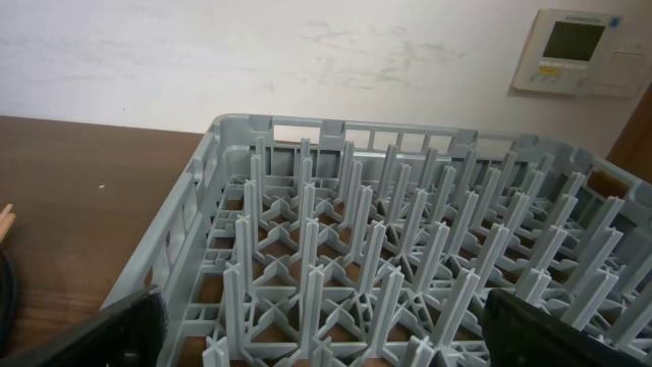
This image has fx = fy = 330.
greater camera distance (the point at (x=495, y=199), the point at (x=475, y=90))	the point at (x=475, y=90)
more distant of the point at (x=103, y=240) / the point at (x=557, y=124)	the point at (x=557, y=124)
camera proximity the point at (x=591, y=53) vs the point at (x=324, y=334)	the point at (x=324, y=334)
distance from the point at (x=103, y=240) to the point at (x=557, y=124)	0.759 meters
